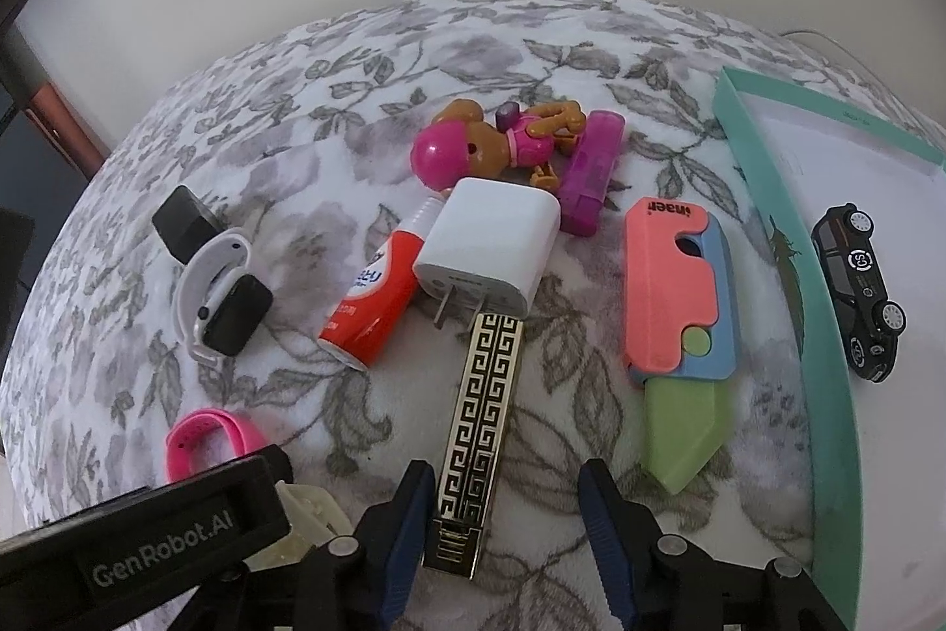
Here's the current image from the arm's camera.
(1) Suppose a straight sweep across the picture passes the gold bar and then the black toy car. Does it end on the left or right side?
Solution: right
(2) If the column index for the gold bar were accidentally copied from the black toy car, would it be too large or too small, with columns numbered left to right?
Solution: too large
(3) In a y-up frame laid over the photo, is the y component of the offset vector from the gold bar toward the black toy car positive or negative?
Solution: positive
